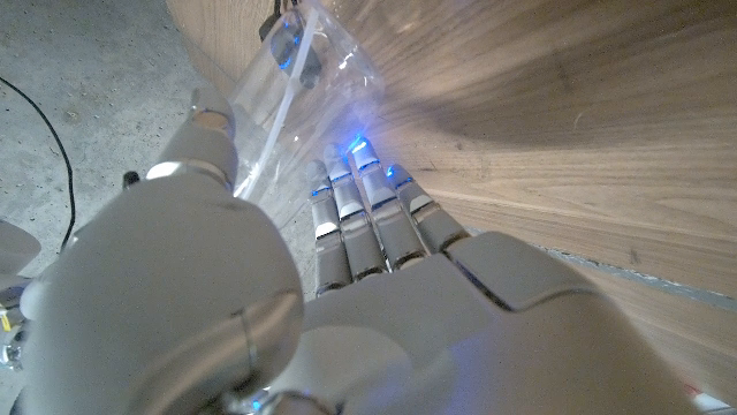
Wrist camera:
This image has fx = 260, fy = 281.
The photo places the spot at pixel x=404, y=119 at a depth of 23.1 cm.
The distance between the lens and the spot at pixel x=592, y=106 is 12.1 cm.
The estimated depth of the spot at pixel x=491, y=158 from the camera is 19.9 cm.
